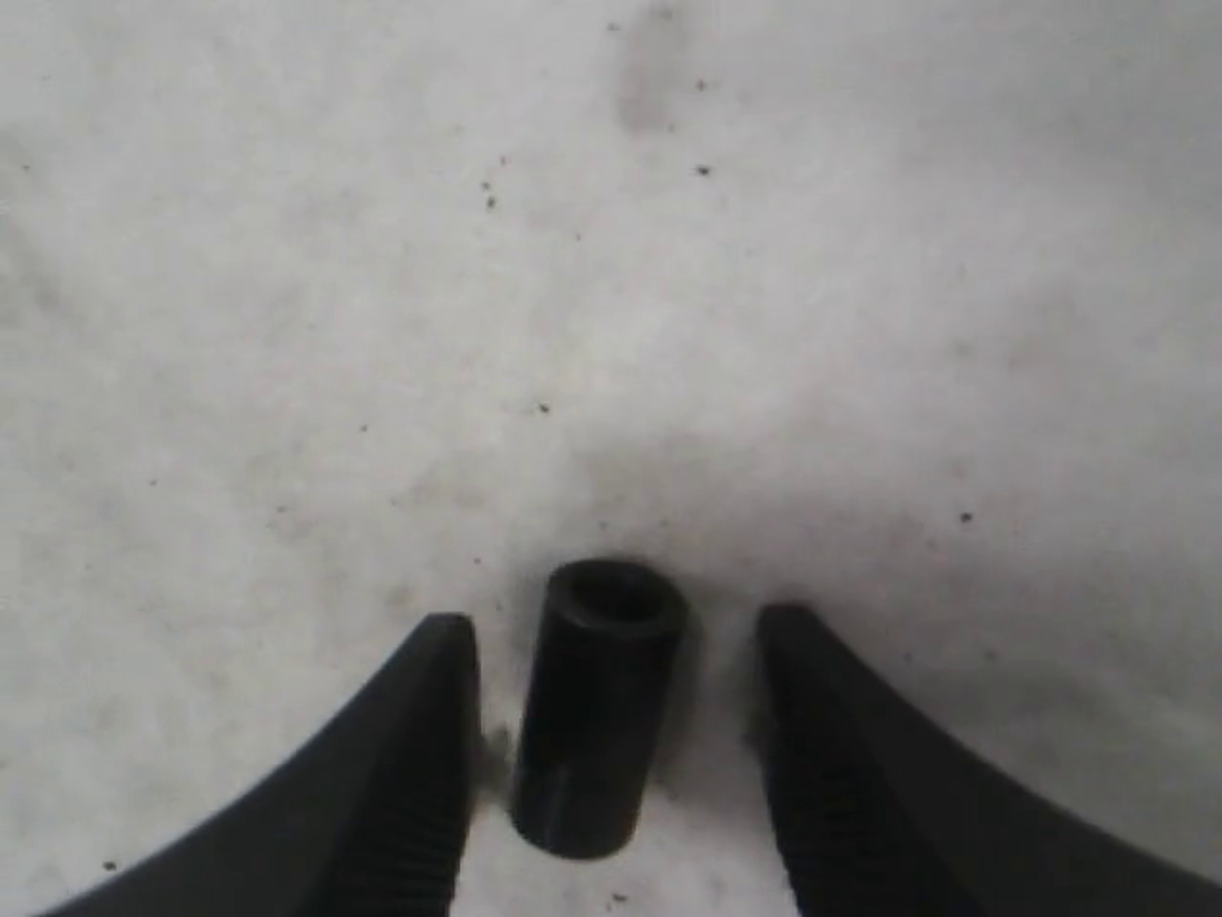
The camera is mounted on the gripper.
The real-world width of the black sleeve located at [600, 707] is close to 0.018 m.
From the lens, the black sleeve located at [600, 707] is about 0.117 m away.
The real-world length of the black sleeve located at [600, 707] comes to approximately 0.039 m.
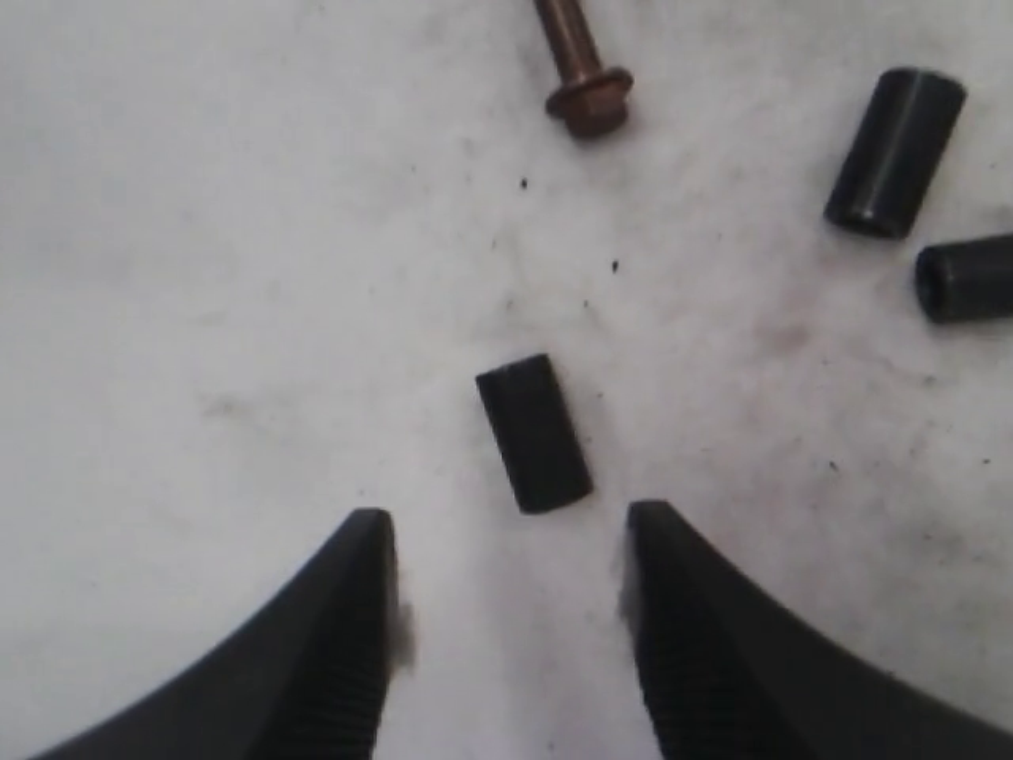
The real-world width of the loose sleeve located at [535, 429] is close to 0.017 m.
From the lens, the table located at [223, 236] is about 0.195 m away.
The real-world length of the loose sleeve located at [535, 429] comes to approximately 0.033 m.
